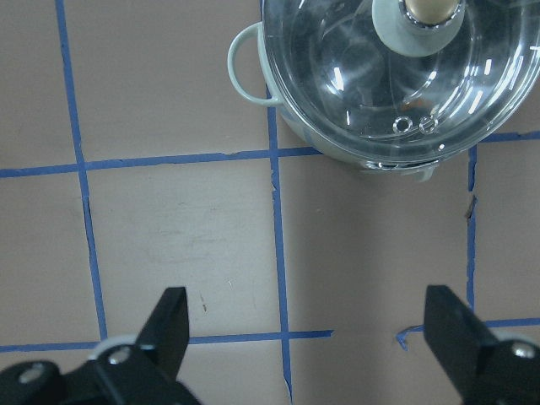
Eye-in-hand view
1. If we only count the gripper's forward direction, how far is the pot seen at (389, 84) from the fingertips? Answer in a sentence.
The pot lies ahead of the gripper tips, along the gripper axis, by 28.8 cm.
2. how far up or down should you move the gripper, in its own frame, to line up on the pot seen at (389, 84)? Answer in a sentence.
The gripper's vertical error to the pot seen at (389, 84), expressed in its own frame, is 10.6 cm up.
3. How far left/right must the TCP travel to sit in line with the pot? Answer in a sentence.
For the fingers to line up with the pot, the hand should shift 10.1 cm right.
